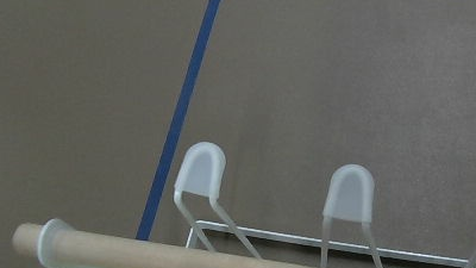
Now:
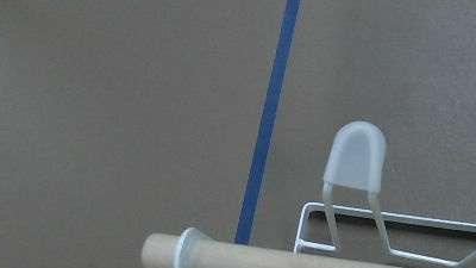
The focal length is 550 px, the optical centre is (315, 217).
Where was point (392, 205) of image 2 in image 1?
[269, 225]
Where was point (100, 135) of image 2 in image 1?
[14, 156]
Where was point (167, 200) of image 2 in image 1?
[71, 217]
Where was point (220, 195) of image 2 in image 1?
[121, 214]
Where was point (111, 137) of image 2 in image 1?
[24, 158]
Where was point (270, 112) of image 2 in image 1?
[172, 142]
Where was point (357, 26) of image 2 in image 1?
[253, 72]
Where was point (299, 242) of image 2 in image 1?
hidden
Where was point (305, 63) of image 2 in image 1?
[205, 101]
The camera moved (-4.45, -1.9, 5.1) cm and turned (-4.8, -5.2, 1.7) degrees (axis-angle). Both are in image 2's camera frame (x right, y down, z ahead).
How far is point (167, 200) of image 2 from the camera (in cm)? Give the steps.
Match in image 1: (71, 217)
Lens distortion: small
Corrected for the turn = (71, 217) rotated by (4.8, 5.2, -1.7) degrees = (127, 178)
Shift in x = 127 − 167 = -40 px
Pixels from centre = 127 − 315 = -188 px
Depth = (focal length × move right − pixels from centre × move ahead) / shift = (550 × (-4.45) − (-188) × 5.1) / (-40) = (-2447.5 − (-958.8)) / (-40) = -1488.7 / (-40) = 37.2 cm
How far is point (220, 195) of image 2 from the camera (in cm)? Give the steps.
Match in image 1: (121, 214)
Lens distortion: small
Corrected for the turn = (121, 214) rotated by (4.8, 5.2, -1.7) degrees = (174, 173)
Shift in x = 174 − 220 = -46 px
Pixels from centre = 174 − 315 = -141 px
Depth = (focal length × move right − pixels from centre × move ahead) / shift = (550 × (-4.45) − (-141) × 5.1) / (-46) = (-2447.5 − (-719.1)) / (-46) = -1728.4 / (-46) = 37.6 cm
